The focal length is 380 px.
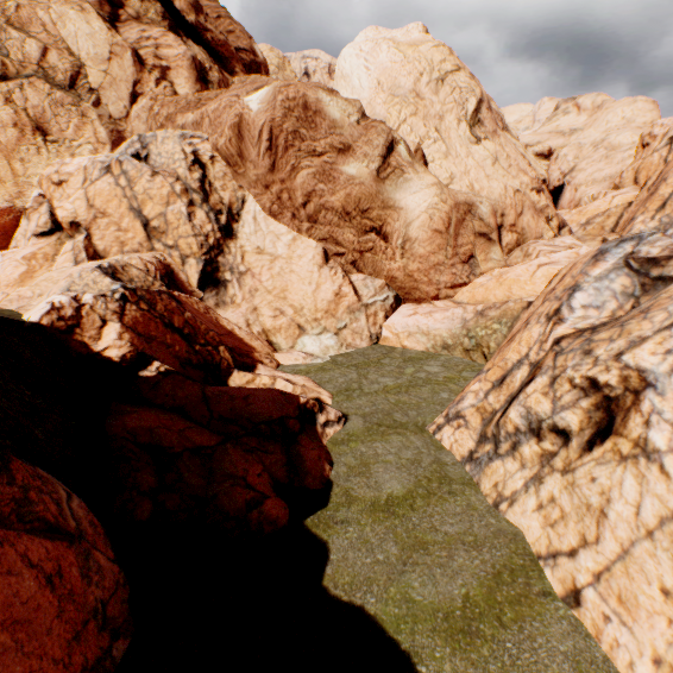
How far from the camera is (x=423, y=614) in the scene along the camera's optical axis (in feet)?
21.7

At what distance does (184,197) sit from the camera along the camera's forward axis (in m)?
21.3

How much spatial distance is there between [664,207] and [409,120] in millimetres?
19074

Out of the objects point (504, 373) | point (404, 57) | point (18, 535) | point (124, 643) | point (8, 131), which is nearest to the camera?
point (18, 535)

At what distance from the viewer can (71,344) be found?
1069 centimetres

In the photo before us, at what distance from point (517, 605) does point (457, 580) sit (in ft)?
3.66

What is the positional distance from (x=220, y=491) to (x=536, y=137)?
82129mm

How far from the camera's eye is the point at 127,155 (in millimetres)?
21277

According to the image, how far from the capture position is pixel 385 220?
22619 millimetres

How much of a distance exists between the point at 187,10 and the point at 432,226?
30291 mm

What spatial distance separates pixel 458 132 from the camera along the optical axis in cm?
2690

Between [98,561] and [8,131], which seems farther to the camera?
[8,131]

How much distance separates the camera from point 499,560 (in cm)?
772

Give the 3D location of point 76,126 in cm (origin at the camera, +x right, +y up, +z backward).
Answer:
(-1696, 1368, -2624)

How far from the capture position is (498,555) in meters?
7.84

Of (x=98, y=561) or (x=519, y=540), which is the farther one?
(x=519, y=540)

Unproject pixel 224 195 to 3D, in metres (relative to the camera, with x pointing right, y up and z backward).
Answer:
(-6.39, 8.02, -22.42)

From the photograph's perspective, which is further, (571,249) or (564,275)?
(571,249)

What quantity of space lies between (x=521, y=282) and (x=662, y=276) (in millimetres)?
12269

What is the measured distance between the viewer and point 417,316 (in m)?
21.9

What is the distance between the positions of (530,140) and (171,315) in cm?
7685

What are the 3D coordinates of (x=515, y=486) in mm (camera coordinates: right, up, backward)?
(4337, -3650, -8891)

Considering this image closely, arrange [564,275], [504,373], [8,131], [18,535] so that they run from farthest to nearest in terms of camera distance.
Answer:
[8,131] → [564,275] → [504,373] → [18,535]
